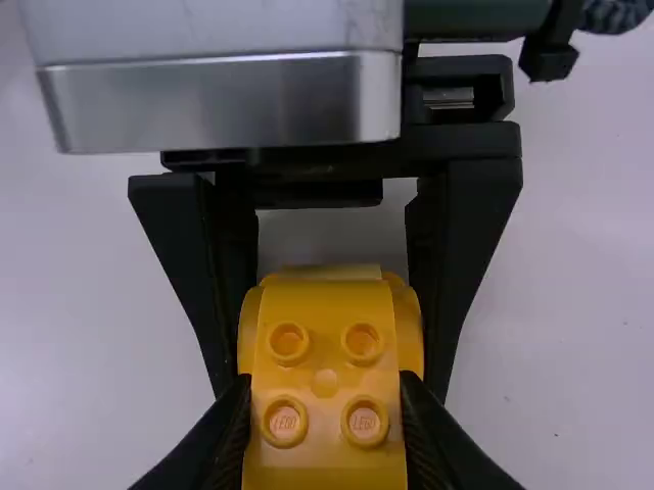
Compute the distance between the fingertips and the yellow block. 16mm
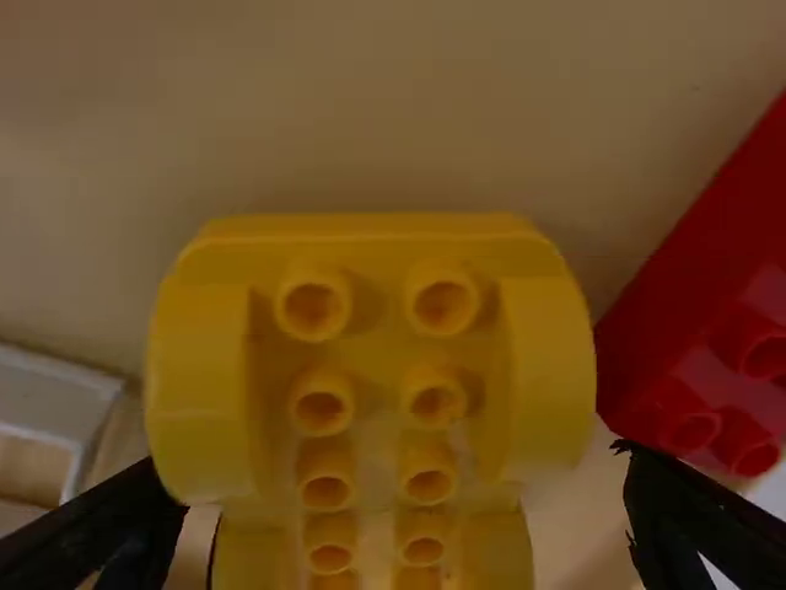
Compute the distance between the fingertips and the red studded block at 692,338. 57mm
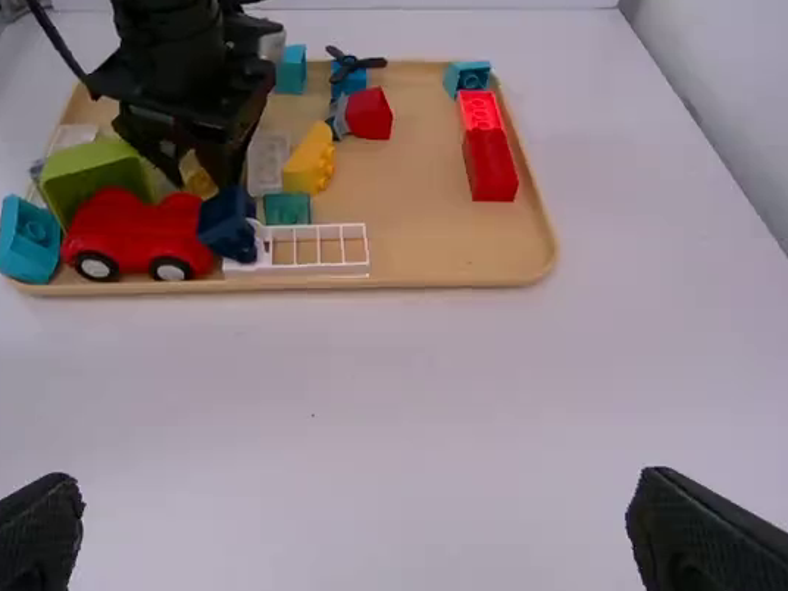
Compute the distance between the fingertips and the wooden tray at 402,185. 376mm
